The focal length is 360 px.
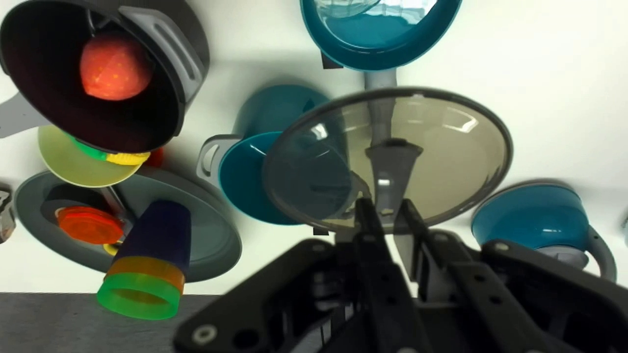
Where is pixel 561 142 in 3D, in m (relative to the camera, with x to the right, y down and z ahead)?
(0.253, -0.036, 0.371)

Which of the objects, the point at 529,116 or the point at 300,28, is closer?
the point at 300,28

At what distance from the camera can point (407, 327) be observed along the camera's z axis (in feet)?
0.26

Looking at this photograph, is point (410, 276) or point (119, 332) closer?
point (410, 276)

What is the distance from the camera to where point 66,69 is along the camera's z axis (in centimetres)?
27.1

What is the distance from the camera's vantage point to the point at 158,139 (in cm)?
26.8

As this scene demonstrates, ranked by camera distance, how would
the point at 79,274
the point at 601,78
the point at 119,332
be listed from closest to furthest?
the point at 601,78, the point at 79,274, the point at 119,332

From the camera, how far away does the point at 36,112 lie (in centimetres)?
26.6

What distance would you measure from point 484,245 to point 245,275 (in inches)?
18.97

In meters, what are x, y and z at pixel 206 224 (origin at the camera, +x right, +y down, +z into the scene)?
(-0.136, 0.059, 0.448)

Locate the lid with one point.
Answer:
(433, 157)

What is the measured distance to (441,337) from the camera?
0.09 meters

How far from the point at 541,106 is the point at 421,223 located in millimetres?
279

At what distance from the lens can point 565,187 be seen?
16.31 inches

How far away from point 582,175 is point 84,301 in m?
1.22

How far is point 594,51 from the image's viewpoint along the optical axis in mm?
302

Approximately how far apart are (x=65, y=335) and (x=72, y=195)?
83.1 cm

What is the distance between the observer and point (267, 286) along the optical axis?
0.331 ft
